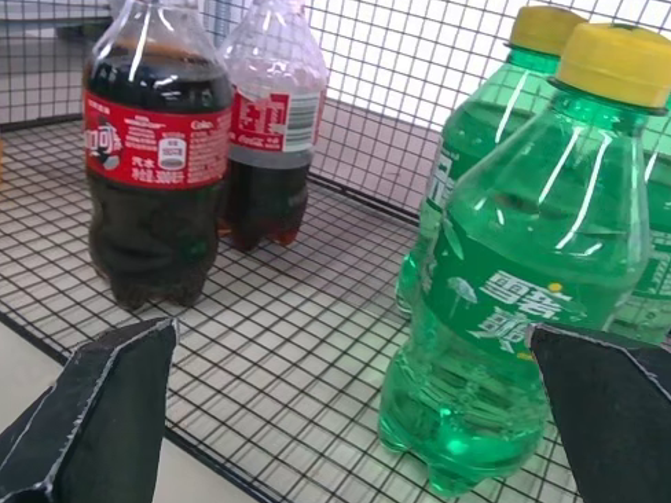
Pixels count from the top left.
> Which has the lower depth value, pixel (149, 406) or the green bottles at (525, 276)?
pixel (149, 406)
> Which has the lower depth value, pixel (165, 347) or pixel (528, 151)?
pixel (165, 347)
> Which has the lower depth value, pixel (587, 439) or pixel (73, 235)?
pixel (587, 439)
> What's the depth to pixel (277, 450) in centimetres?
21.4
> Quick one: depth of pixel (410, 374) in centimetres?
19.8
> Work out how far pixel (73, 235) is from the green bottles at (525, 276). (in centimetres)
26.5
